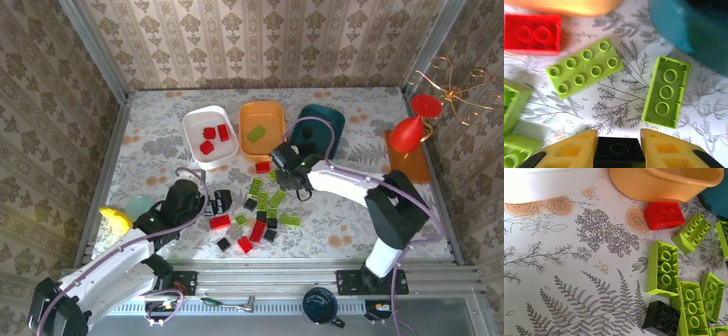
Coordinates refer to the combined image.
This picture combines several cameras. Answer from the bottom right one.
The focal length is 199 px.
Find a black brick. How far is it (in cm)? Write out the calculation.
Position in the image: (663, 319)
Opposite edges: (646, 315), (678, 324)
Apparent size = sqrt((678 - 646)**2 + (324 - 315)**2) = 33 px
Real size ~ 3.6 cm
Distance = focal length * real size / apparent size = 199 * 3.6 / 33 = 21.7 cm
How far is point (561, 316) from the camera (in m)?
0.19
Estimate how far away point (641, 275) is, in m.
0.24
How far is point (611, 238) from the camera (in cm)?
24.4
